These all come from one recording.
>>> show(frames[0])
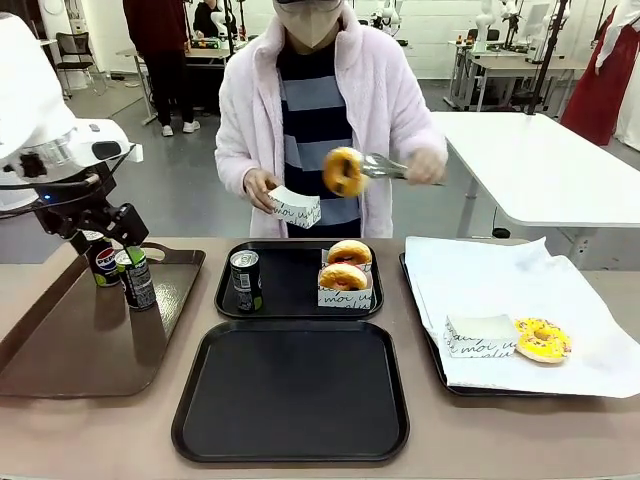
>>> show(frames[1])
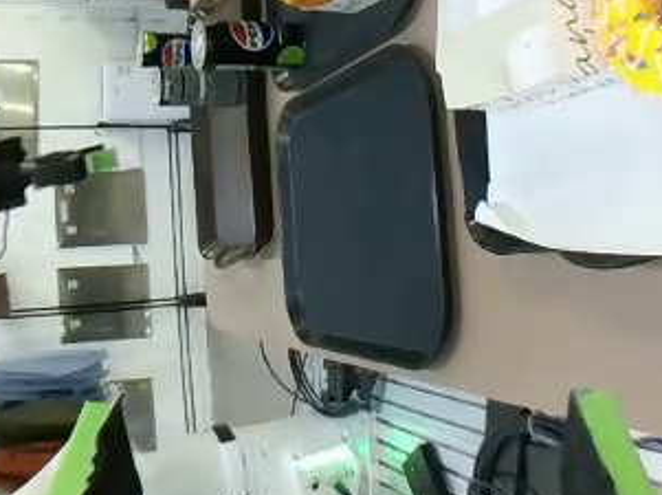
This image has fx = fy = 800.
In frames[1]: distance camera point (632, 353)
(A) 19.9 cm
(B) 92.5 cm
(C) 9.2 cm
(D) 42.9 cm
(D)
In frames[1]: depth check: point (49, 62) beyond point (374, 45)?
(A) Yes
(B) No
(A)
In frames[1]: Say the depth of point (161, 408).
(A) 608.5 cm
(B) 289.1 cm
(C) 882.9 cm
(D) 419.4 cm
(D)
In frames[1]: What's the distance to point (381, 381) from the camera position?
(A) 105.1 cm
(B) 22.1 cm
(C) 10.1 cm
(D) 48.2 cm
(A)
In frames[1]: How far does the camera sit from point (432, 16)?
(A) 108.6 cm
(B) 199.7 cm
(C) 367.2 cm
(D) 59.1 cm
(D)
